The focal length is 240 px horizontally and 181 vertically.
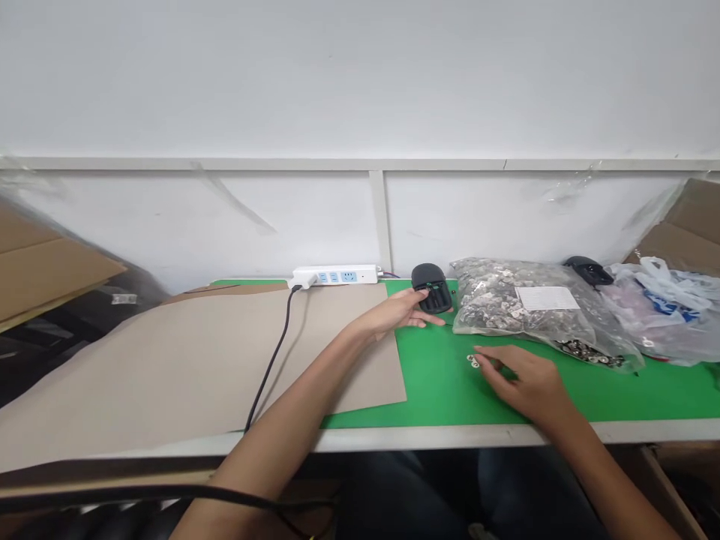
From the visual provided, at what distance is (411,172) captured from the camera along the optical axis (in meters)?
0.410

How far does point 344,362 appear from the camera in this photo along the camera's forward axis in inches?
12.97

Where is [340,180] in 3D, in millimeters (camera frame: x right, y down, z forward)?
(-30, -211, 442)

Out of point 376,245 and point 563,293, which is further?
point 376,245

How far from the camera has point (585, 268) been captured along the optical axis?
42.1 centimetres

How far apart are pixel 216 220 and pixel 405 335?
1.658 feet

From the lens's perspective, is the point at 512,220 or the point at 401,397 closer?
the point at 401,397

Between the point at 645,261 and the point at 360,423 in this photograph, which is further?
the point at 645,261

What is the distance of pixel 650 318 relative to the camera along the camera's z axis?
28.7 cm

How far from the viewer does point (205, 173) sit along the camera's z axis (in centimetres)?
49.4

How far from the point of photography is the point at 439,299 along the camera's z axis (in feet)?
1.230

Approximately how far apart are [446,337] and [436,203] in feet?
1.123

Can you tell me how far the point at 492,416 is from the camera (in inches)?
11.09

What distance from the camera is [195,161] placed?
1.545ft

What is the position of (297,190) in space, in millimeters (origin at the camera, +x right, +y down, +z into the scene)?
(-108, -195, 480)

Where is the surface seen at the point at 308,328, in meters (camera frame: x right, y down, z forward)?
(-0.089, 0.148, 0.491)

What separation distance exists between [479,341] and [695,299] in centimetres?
39.9

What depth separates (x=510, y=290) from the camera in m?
0.385

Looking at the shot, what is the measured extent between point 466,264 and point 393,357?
0.306 m

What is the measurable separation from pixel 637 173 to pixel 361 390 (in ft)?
2.238

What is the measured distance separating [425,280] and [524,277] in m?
0.208
